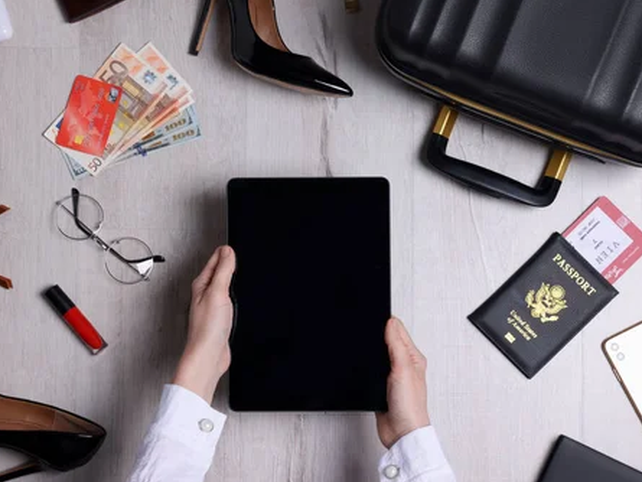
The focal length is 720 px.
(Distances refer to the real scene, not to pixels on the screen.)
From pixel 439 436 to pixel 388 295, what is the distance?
23 cm

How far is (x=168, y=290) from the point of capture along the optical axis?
3.44 feet

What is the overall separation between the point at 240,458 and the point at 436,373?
12.2 inches

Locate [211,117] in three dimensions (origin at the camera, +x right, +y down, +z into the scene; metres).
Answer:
(-0.16, -0.18, 1.05)

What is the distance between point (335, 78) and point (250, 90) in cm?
14

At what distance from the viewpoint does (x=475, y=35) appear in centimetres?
89

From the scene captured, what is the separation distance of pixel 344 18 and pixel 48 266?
57cm

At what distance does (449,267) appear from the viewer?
1055mm

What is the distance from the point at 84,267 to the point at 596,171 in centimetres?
76

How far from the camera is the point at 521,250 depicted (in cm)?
105

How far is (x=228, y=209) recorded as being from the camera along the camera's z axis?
1.00 meters

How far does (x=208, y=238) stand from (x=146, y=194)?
0.11m

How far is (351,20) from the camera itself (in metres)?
1.05

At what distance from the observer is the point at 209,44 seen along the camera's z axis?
41.5 inches

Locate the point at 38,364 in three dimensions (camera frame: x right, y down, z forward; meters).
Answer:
(-0.41, 0.18, 1.05)

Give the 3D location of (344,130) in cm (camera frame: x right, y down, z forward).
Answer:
(3, -16, 105)

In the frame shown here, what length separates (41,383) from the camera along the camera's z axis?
41.2 inches

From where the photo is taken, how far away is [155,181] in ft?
3.45
